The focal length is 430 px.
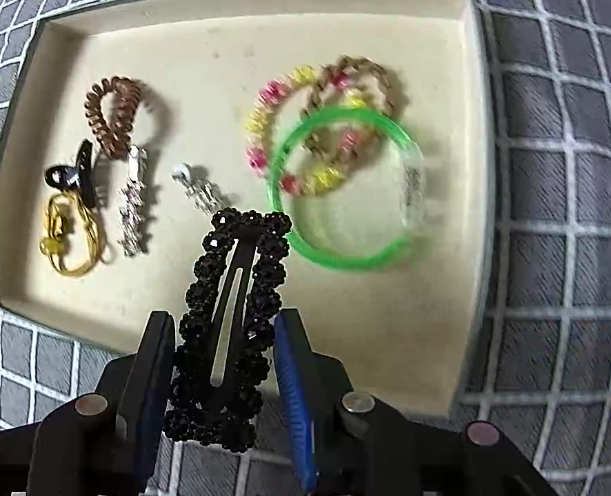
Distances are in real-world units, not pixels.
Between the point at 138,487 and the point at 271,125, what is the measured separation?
0.192 meters

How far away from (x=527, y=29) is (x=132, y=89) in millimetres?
246

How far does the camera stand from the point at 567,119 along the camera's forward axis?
0.194m

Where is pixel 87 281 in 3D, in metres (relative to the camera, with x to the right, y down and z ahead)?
(-0.131, 0.022, 0.234)

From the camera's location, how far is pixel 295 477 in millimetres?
202

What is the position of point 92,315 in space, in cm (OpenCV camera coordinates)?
(-12.7, 4.3, 23.2)

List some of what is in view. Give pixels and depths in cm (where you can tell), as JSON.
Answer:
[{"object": "green bangle", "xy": [343, 189]}, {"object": "beaded bracelet", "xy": [258, 126]}, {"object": "brown coil tie", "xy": [116, 114]}, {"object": "yellow tie", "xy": [67, 236]}, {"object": "black beaded snap clip", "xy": [236, 299], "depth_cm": 12.9}]

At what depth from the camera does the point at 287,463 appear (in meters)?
0.204

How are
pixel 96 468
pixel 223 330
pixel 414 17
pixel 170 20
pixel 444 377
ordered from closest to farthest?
1. pixel 96 468
2. pixel 223 330
3. pixel 444 377
4. pixel 414 17
5. pixel 170 20

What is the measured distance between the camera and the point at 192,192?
22.5cm

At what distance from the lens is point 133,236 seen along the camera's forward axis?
226 mm

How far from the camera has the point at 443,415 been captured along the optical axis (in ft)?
0.553

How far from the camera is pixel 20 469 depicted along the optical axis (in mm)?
56

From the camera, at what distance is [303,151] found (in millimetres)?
215

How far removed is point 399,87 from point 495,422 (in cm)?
18.1

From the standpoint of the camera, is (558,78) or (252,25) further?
(252,25)

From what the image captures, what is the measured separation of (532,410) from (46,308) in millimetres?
294

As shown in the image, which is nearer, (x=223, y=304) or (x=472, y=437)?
(x=472, y=437)
